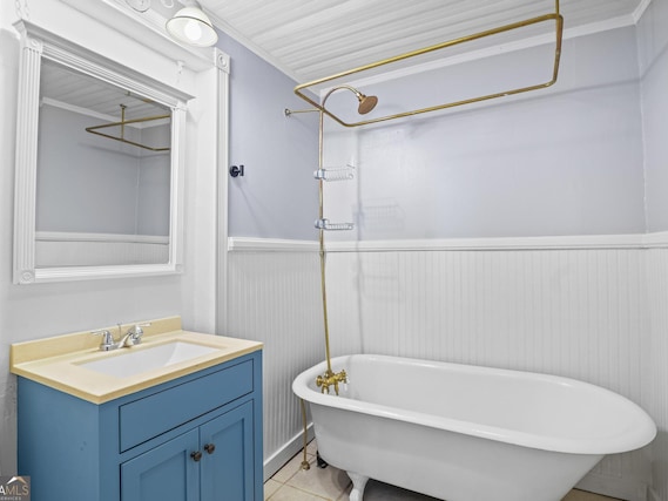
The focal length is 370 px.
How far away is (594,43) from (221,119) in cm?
203

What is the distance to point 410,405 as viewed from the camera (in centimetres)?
222

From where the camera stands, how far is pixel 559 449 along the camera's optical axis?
1.32 meters

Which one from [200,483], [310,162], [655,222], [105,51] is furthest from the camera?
[310,162]

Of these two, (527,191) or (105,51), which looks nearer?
(105,51)

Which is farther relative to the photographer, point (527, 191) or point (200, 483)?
point (527, 191)

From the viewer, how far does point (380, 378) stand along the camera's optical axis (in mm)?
2336

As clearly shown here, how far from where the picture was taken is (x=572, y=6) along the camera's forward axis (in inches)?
74.1

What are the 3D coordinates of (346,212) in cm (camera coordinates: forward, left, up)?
(267, -9, 27)

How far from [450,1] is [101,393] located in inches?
84.6

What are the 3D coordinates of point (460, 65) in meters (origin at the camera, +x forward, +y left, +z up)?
(2.34, -0.79, 1.16)

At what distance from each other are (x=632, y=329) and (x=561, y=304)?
33 cm

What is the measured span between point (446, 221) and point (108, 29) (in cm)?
197

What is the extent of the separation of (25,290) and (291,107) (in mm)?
1773

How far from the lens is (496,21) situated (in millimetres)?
2000

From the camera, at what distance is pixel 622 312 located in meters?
1.94

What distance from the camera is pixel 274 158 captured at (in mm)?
2286

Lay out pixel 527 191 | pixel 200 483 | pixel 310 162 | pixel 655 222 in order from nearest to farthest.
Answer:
pixel 200 483
pixel 655 222
pixel 527 191
pixel 310 162

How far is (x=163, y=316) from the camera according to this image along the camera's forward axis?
5.69ft

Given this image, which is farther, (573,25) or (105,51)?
(573,25)

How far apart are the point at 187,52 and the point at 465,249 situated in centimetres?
183

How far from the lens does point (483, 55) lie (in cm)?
227

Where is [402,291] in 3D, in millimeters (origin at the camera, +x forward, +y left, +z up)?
(2473, -449, -271)
